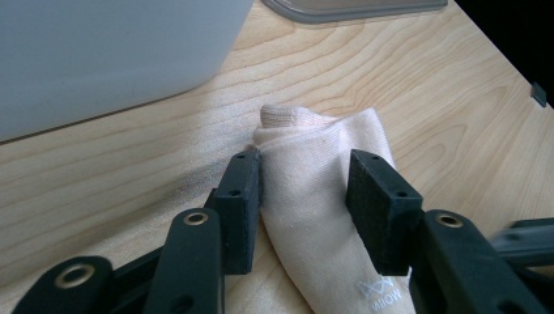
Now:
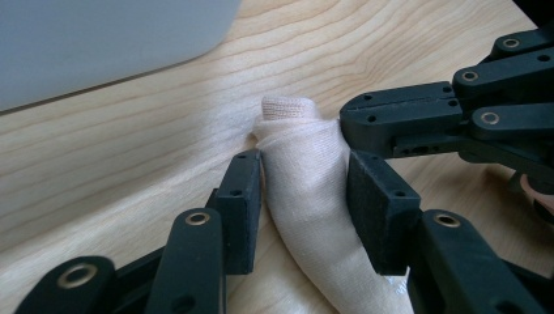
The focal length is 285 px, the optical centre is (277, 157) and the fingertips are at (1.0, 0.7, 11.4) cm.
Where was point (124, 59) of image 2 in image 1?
[116, 94]
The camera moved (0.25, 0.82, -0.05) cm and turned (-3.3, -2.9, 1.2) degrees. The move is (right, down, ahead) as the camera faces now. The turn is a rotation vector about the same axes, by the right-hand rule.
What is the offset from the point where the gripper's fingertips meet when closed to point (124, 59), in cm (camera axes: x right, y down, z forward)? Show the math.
Match in image 1: (116, 94)
Lens distortion: small
Corrected for the turn = (116, 94) rotated by (3.3, 2.9, -1.2) degrees = (131, 82)
Disparity in y = 82 − 59 = 23 px
Pixels from centre = 82 − 157 = -75 px
Depth = (focal length × move down − pixels from centre × move ahead) / disparity = (285 × 0.82 − (-75) × (-0.05)) / 23 = (233.7 − 3.75) / 23 = 229.95 / 23 = 10.0 cm
Right of the camera = (x − centre x) × depth / focal length = (124 − 277) × 10.0 / 285 = -5.4 cm
Down from the camera = (y − centre y) × depth / focal length = (59 − 157) × 10.0 / 285 = -3.4 cm
From the fingertips = (right, down, depth) − fingertips = (-5.4, -3.4, 10.0) − (1.0, 0.7, 11.4) = (-6.4, -4.1, -1.4) cm
Is that point where the fingertips would close? no
